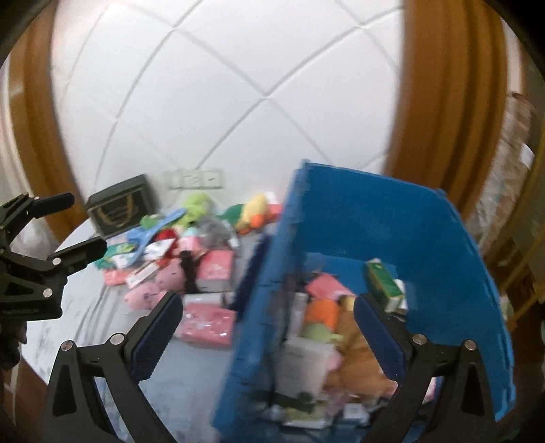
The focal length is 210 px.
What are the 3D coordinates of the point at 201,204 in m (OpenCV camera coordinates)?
(-0.228, -0.096, 0.686)

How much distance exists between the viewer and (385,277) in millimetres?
507

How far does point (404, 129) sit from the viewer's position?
0.489 meters

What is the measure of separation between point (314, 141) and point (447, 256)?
54.5 centimetres

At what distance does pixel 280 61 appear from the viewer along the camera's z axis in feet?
1.598

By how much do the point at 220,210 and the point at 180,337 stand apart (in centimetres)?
55.0

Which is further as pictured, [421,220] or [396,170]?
[396,170]

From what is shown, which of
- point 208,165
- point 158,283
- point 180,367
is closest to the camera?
point 180,367

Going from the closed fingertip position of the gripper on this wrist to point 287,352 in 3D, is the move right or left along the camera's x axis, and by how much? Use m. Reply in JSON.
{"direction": "right", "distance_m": 0.030}

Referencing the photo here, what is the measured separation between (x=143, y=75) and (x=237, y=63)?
1.144 ft

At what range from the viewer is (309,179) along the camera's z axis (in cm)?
52.7

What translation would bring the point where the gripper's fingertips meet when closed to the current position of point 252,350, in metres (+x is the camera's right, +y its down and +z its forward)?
(-0.016, 0.074, 0.047)

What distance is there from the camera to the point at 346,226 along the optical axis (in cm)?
58.3

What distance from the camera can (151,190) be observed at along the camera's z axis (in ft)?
2.690

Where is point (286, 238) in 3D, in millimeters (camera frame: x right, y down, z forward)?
(25, 8, 293)

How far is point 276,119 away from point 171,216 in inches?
18.03

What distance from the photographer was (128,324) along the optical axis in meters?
0.462

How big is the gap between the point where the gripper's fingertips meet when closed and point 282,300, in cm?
13.4

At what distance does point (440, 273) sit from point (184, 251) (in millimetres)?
625

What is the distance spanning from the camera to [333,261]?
2.112 feet

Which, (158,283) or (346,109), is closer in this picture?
(158,283)

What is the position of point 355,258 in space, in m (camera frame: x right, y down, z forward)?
(0.283, 0.085, 0.643)

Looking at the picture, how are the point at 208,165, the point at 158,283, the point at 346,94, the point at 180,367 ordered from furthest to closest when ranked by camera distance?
the point at 208,165
the point at 346,94
the point at 158,283
the point at 180,367

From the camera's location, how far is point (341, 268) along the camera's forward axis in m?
0.624

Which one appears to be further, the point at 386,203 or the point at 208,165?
the point at 208,165

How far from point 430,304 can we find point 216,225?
2.049 feet

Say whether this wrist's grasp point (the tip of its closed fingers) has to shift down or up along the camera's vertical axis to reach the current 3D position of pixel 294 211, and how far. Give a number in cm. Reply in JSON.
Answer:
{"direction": "up", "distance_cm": 7.1}
